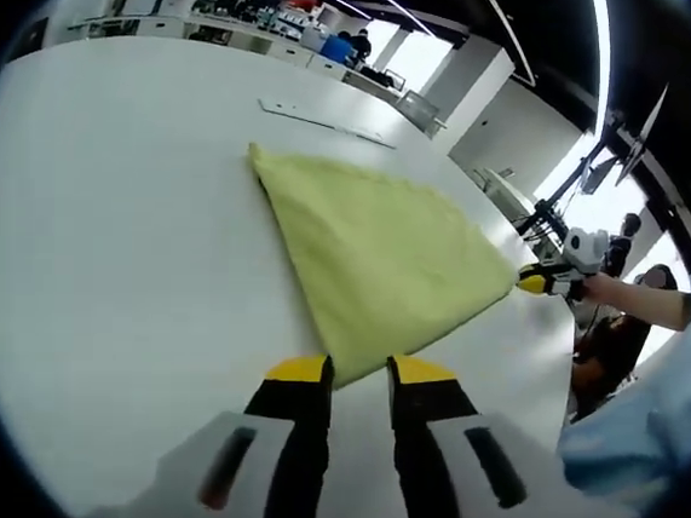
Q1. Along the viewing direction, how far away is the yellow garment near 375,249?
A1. The yellow garment near 375,249 sits about 212 mm away.

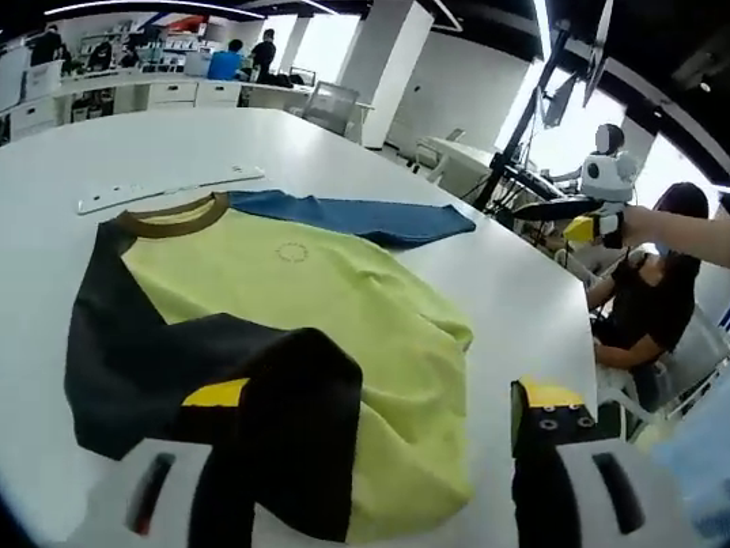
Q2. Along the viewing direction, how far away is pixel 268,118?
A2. Pixel 268,118 sits about 755 mm away.

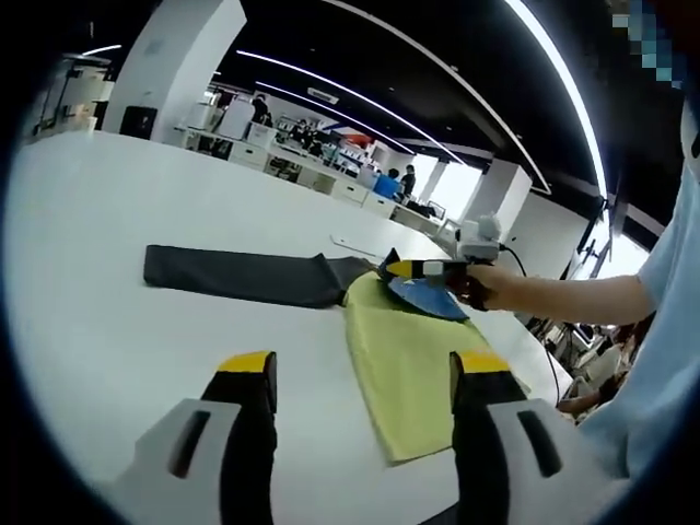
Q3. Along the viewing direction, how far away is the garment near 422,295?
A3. The garment near 422,295 sits about 520 mm away.

